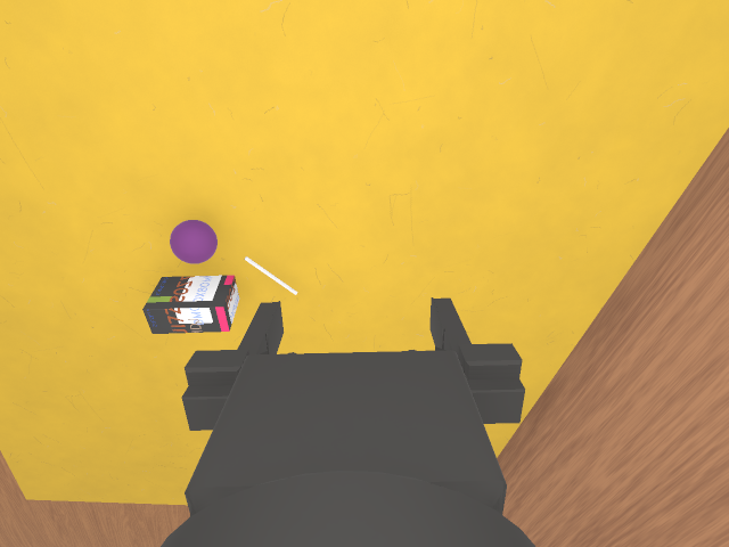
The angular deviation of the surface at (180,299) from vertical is 0 degrees.
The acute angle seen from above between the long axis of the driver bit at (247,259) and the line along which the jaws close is 47 degrees.
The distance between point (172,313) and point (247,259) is 9.1cm.
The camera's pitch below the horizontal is 55 degrees.
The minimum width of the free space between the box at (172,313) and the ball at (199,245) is 3.4cm.
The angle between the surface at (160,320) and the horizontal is 0 degrees.
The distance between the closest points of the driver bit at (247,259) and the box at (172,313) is 2.5cm.
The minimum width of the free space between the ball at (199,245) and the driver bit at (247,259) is 3.3cm.
